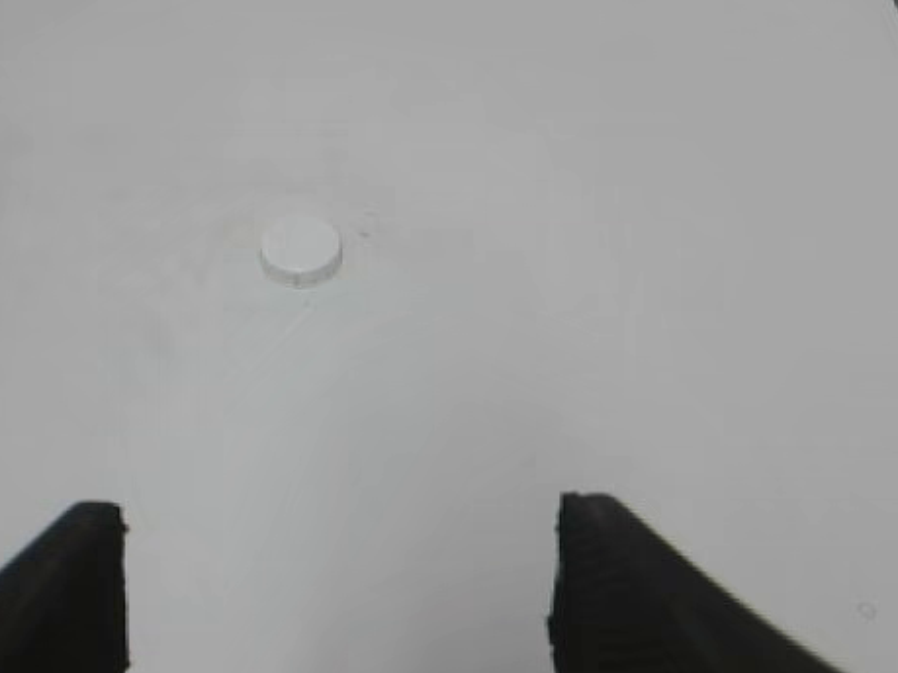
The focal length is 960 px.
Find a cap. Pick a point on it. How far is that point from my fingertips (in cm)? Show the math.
Where the fingertips would meet: at (343, 570), depth ~ 12.1 cm
Cap: at (300, 251), depth ~ 46.5 cm
Ahead = object depth - fingertip depth = 46.5 - 12.1 = 34.4 cm
Right of the fingertips ~ -2.4 cm
Down from the fingertips ~ -8.3 cm
Straight-line distance = sqrt(ahead**2 + right**2 + down**2) = sqrt(34.4**2 + (-2.4)**2 + (-8.3)**2) = 35.5 cm
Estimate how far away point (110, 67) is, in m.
0.557
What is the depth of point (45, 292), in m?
0.454
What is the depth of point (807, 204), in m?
0.491
